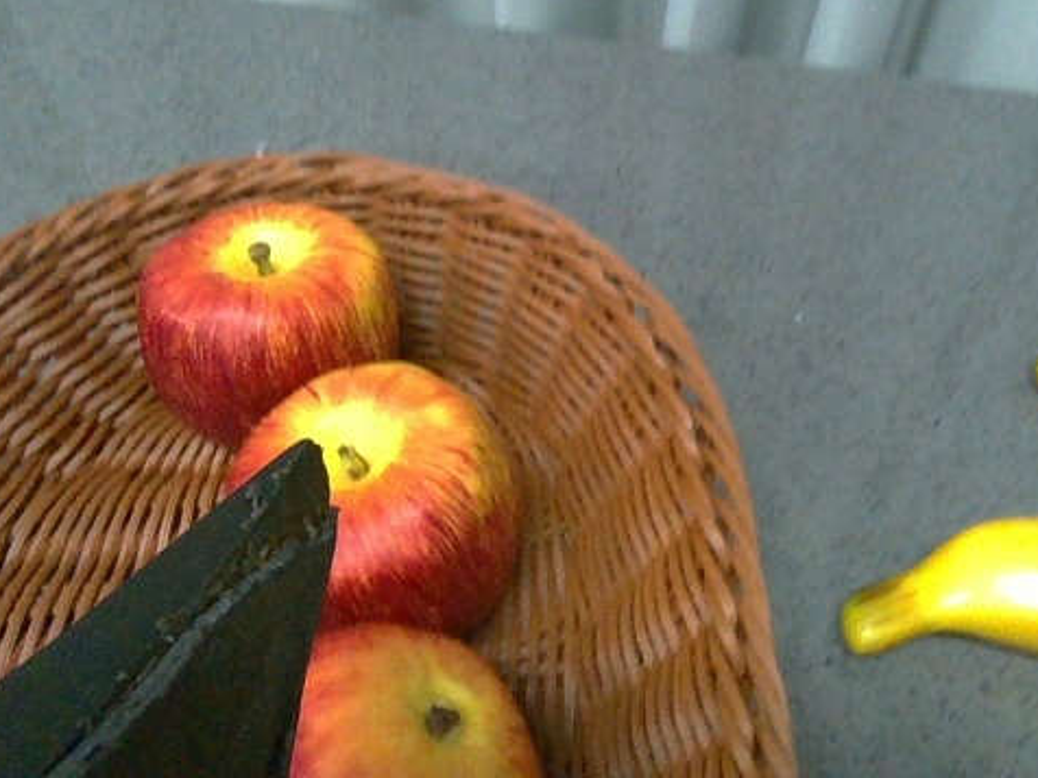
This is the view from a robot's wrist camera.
Measure the width of the apple at pixel (267, 297) from the image.
Answer: About 6.9 cm.
How far into the scene is the basket at pixel (49, 467), counting from the camera?
Answer: About 26.1 cm.
How far does the camera sit from the yellow banana at pixel (995, 587)?
Answer: About 24.5 cm.
